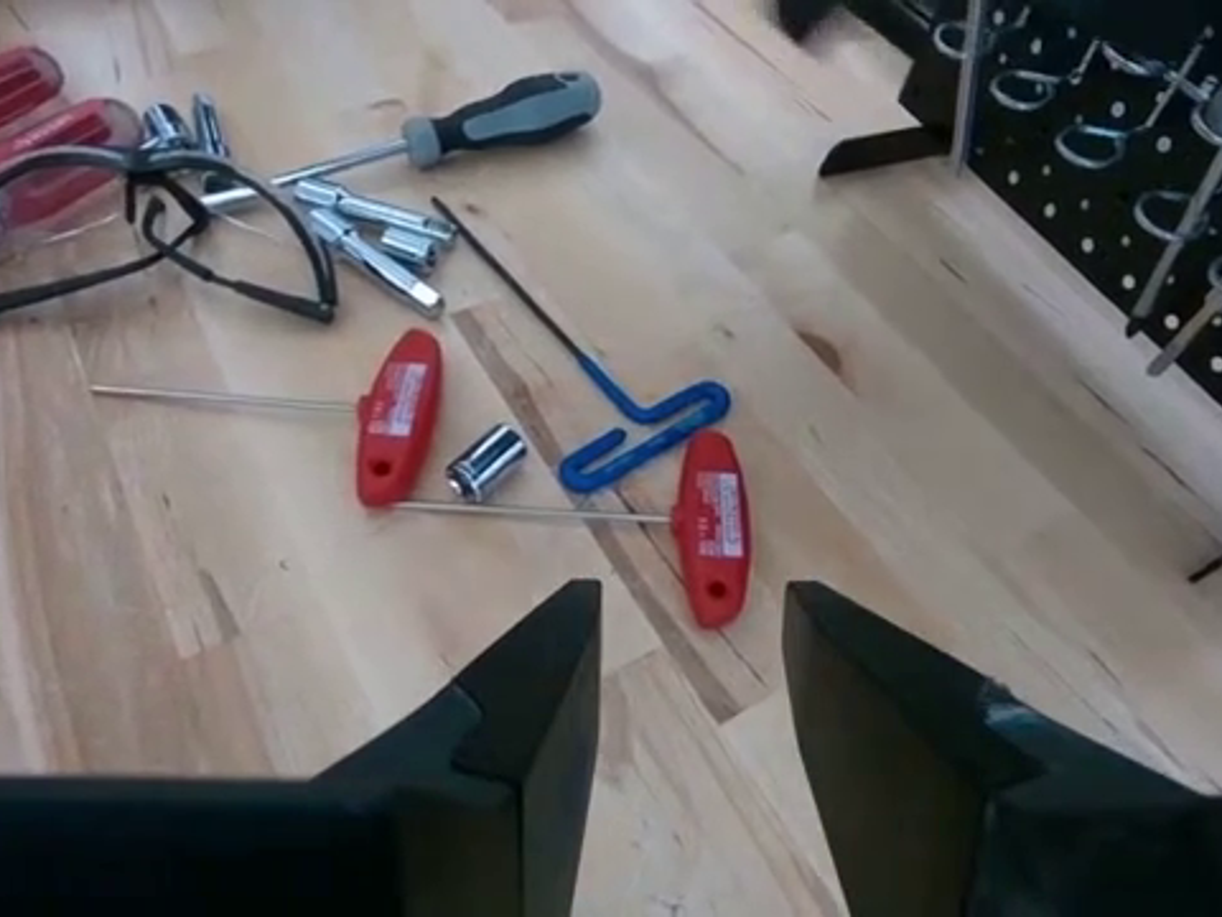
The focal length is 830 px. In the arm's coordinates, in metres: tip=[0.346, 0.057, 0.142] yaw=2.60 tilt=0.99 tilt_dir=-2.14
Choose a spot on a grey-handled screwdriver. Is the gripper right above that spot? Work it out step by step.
Grey-handled screwdriver: at (548, 103)
Spot straight below the gripper: (632, 845)
Error right in the image: about -0.040 m
Error up in the image: about 0.327 m
Image right, in the arm's axes = (cos(yaw), sin(yaw)) = (cos(2.60), sin(2.60)) = (-0.857, 0.516)
Image up, in the arm's axes = (-sin(yaw), cos(yaw)) = (-0.516, -0.857)
Move = error right * image right + error up * image up = -0.040 * (-0.857, 0.516) + 0.327 * (-0.516, -0.857) = (-0.134, -0.301) m
New position = tip + move = (0.346, 0.057) + (-0.134, -0.301) = (0.212, -0.244) m
Distance to move = sqrt((-0.134)^2 + (-0.301)^2) = 0.329 m
Lined up (within 0.02 m)? 0.329 >= 0.02, so no
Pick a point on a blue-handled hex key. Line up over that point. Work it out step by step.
Blue-handled hex key: at (706, 398)
Spot straight below the gripper: (632, 845)
Error right in the image: about 0.030 m
Error up in the image: about 0.165 m
Image right, in the arm's axes = (cos(yaw), sin(yaw)) = (cos(2.60), sin(2.60)) = (-0.857, 0.516)
Image up, in the arm's axes = (-sin(yaw), cos(yaw)) = (-0.516, -0.857)
Move = error right * image right + error up * image up = 0.030 * (-0.857, 0.516) + 0.165 * (-0.516, -0.857) = (-0.111, -0.126) m
New position = tip + move = (0.346, 0.057) + (-0.111, -0.126) = (0.235, -0.069) m
Distance to move = sqrt((-0.111)^2 + (-0.126)^2) = 0.168 m
Lined up to begin with (within 0.02 m)? 0.168 >= 0.02, so no
